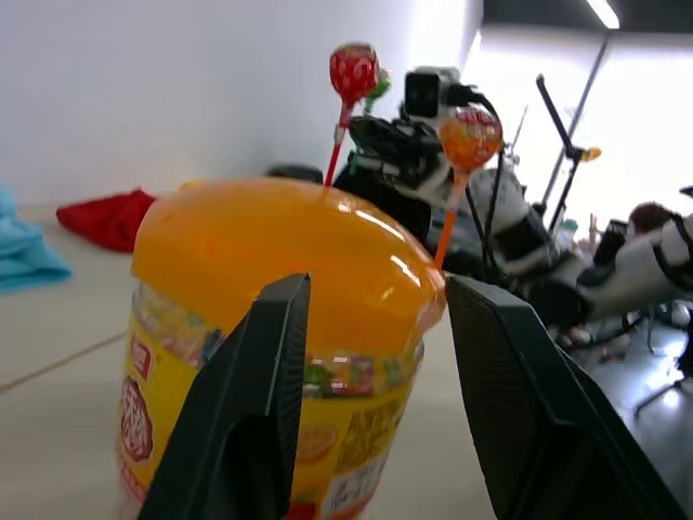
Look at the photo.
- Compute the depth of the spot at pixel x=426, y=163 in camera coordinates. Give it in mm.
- Depth: 361mm.
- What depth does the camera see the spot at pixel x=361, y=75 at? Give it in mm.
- The spot at pixel x=361, y=75 sits about 215mm away.
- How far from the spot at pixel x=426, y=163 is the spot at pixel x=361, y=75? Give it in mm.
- Close to 158mm.
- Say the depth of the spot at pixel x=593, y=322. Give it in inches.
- 18.2in.
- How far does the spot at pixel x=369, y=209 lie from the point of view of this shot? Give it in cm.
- I'd estimate 17.6cm.
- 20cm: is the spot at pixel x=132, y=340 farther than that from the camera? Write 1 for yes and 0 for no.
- 0
